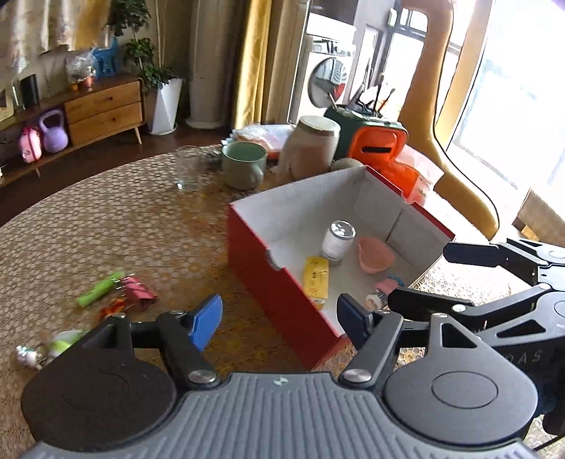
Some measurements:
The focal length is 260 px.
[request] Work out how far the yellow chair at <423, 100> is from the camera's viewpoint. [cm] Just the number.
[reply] 85.5
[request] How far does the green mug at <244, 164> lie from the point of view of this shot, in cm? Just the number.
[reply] 46.0
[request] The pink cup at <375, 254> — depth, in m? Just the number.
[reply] 0.408
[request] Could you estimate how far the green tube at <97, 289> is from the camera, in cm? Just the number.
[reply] 29.3
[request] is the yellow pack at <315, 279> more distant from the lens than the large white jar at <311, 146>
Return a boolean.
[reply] false
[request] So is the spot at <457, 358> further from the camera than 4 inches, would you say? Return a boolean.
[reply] false
